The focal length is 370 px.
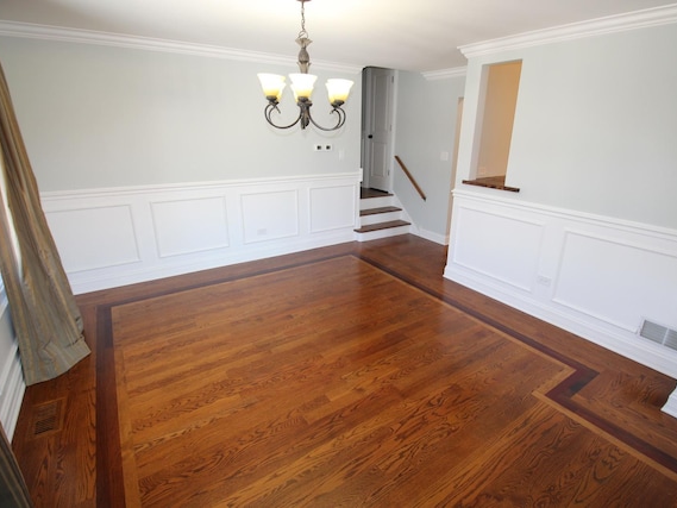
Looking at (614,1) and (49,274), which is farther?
(49,274)

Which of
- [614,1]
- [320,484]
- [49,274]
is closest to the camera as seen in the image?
[320,484]

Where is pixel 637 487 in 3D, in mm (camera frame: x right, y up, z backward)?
(1552, -1210, -1850)

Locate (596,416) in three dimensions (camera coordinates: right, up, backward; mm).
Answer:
(1671, -1054, -2315)

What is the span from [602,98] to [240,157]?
3701 mm

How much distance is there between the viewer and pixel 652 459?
2.00 meters

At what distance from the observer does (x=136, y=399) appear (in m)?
2.50

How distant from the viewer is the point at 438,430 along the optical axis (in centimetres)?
222

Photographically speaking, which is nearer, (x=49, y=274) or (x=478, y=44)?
(x=49, y=274)

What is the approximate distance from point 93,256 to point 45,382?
1.66 meters

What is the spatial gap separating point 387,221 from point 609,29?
392 centimetres

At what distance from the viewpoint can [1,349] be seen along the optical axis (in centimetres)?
238

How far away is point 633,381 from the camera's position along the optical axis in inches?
104

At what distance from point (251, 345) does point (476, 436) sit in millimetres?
1822

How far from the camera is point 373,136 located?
6.72 metres

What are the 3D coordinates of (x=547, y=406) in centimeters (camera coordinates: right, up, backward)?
(140, -102, -240)

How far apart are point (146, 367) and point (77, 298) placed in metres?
1.70

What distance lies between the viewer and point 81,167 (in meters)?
3.74

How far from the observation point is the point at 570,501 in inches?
70.4

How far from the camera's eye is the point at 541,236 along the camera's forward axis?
337 cm

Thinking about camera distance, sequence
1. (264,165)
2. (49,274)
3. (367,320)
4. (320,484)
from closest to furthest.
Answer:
(320,484)
(49,274)
(367,320)
(264,165)

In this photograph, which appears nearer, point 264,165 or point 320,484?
point 320,484

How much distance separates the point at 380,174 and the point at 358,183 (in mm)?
1226
